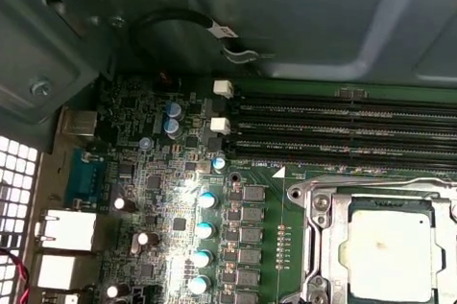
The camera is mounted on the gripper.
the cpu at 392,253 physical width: 0.044m
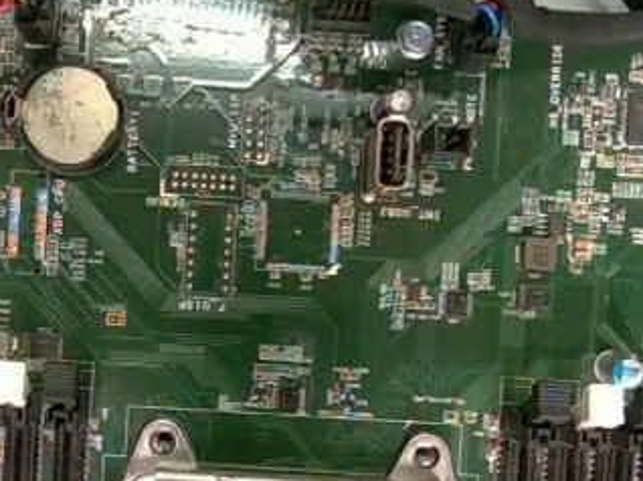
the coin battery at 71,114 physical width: 0.022m
